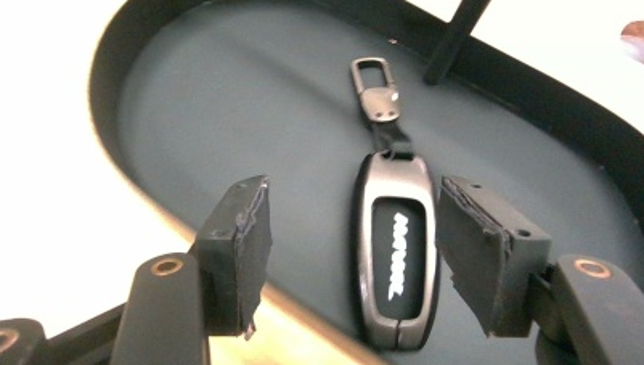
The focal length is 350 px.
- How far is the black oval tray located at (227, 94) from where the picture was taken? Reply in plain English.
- 0.194m, roughly.
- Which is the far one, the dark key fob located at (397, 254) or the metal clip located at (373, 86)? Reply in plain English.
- The metal clip is the farther one.
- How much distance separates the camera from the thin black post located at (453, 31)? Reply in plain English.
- About 0.166m.
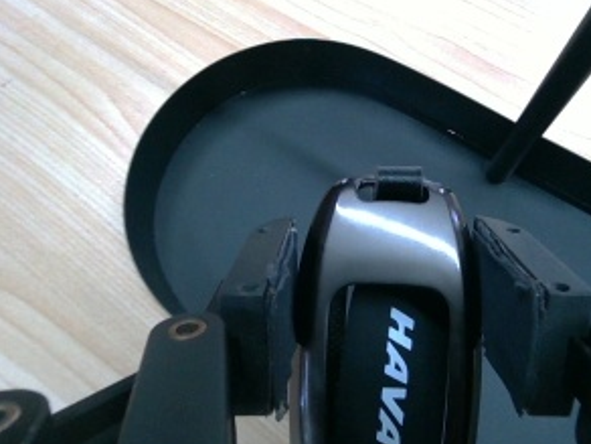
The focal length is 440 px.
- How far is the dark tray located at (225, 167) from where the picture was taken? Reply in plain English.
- 0.234m, roughly.
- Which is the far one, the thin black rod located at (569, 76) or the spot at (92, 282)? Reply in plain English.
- The spot at (92, 282) is the farther one.
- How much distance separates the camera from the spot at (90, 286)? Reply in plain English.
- About 0.222m.
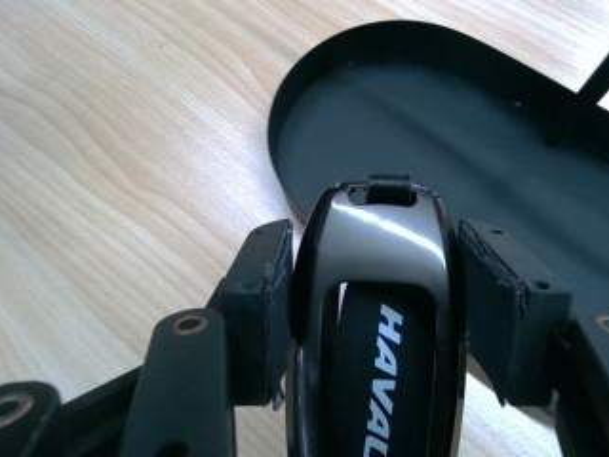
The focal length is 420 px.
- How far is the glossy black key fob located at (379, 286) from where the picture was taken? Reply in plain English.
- 0.083m, roughly.
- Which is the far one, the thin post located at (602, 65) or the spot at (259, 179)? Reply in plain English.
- The spot at (259, 179) is the farther one.
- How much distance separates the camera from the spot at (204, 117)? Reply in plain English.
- About 0.281m.
